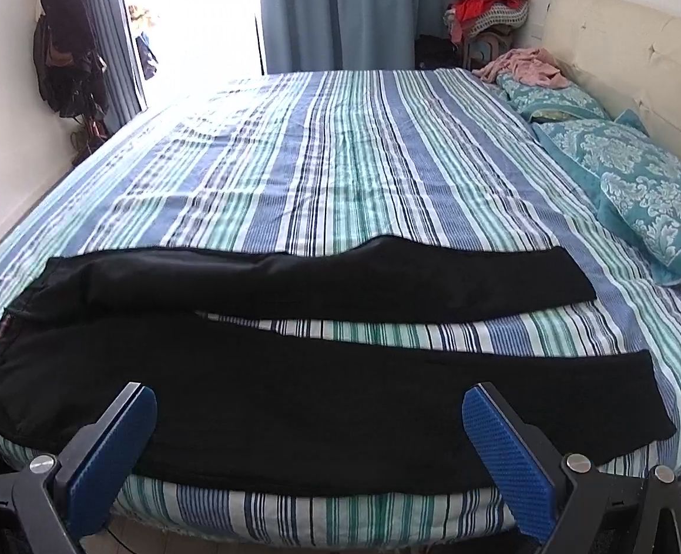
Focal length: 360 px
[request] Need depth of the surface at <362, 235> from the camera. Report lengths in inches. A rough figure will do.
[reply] Approximately 22 inches.
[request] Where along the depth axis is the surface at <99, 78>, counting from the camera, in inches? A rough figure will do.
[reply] Somewhere near 72 inches.
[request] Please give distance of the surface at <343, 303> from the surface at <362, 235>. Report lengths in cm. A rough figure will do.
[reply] That's roughly 17 centimetres.
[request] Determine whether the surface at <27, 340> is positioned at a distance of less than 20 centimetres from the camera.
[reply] no
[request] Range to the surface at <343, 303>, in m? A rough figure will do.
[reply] It's 0.43 metres away.
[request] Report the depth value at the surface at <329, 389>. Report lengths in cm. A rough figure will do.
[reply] The depth is 34 centimetres.
